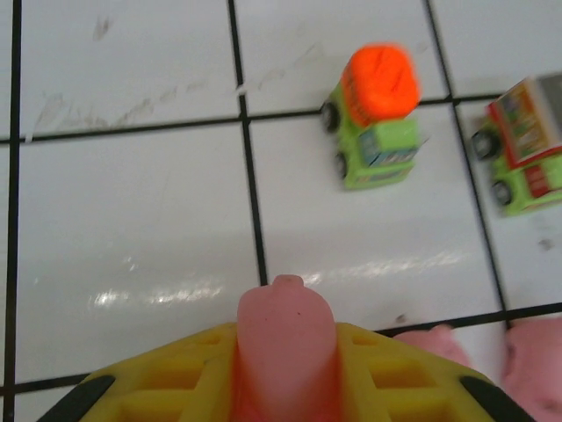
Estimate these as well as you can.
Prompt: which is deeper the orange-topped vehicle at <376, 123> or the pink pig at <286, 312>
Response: orange-topped vehicle

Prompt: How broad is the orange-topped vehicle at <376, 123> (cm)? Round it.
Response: 4

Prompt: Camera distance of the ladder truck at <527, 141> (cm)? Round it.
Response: 13

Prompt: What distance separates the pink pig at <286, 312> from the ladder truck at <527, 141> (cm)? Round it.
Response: 12

